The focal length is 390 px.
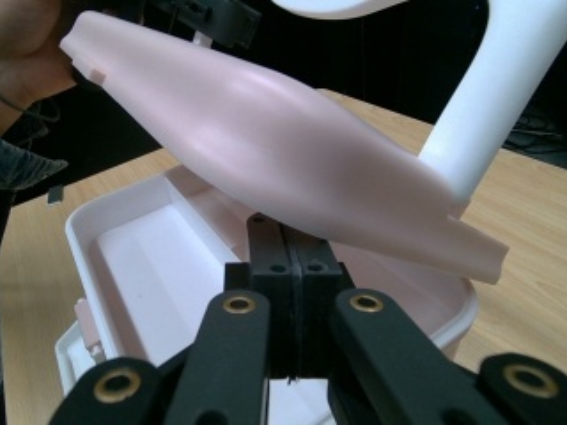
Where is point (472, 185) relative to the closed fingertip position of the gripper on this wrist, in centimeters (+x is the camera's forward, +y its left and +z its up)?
(0.6, -5.7, 1.5)

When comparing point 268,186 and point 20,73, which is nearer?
point 268,186

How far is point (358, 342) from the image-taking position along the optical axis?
0.201 ft

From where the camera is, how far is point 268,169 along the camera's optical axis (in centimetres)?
8.1

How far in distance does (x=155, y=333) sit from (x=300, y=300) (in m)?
0.152

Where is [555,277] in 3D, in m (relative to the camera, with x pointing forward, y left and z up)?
(0.348, -0.229, -0.055)

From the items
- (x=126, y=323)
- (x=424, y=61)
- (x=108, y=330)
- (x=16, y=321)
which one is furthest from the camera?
(x=424, y=61)

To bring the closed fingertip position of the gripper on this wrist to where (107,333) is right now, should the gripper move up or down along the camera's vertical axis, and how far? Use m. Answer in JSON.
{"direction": "down", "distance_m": 0.049}

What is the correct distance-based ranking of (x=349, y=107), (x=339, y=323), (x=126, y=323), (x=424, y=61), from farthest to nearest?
(x=424, y=61), (x=349, y=107), (x=126, y=323), (x=339, y=323)

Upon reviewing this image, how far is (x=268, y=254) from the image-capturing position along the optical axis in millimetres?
85

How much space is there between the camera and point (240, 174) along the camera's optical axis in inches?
3.22

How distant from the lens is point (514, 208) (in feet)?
1.392

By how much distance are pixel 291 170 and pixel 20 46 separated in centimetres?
23.1

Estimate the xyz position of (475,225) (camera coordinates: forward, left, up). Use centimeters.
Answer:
(40.6, -19.2, -1.3)

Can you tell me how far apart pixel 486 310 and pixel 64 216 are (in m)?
0.484

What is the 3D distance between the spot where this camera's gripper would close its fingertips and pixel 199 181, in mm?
202

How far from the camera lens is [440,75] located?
1.580 m

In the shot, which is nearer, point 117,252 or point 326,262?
point 326,262

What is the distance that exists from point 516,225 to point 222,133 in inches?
15.75

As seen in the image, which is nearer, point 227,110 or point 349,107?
point 227,110

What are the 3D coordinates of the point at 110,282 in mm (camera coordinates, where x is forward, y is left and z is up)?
(234, 109, -44)

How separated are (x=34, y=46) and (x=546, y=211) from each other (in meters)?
0.472

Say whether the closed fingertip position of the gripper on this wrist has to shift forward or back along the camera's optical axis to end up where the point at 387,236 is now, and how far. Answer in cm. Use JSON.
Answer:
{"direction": "back", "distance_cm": 1.9}

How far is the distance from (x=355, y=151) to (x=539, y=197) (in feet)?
1.422

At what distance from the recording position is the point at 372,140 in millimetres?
85

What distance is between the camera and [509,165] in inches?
19.14

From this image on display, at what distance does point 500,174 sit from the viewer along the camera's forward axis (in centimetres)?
47.4
